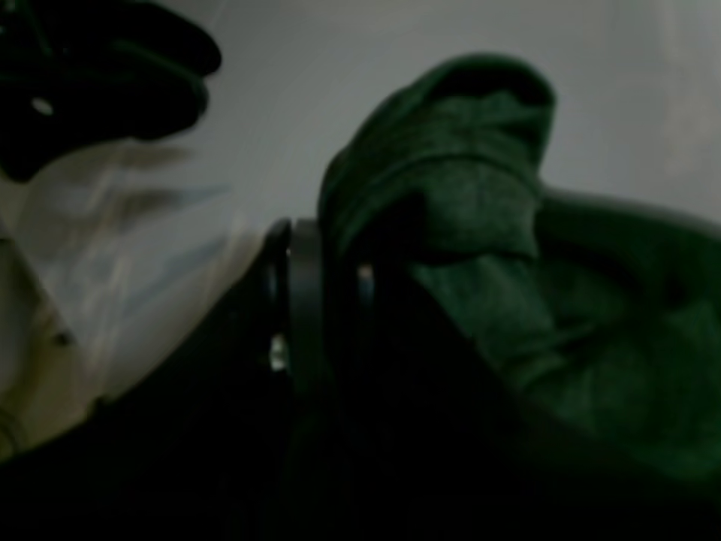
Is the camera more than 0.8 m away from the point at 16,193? Nope
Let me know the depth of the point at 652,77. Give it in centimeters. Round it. I'd say 19 cm.
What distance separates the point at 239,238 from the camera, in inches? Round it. Roughly 11 in.
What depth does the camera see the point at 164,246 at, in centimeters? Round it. It's about 30 cm away.
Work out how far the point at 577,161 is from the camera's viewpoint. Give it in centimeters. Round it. I'd say 19 cm.
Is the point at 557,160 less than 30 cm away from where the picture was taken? Yep
